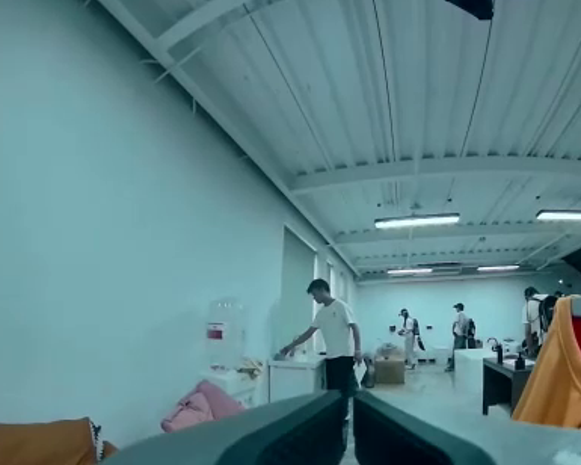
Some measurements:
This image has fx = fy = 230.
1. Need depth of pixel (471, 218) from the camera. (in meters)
approximately 3.075 m
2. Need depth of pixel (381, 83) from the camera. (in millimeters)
approximately 1562 mm
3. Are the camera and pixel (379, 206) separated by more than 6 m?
no
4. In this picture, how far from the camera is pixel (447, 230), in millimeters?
approximately 3398 mm
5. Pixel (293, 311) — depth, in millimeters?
approximately 2947 mm
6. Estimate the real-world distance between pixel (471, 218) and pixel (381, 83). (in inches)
approximately 113.8 in
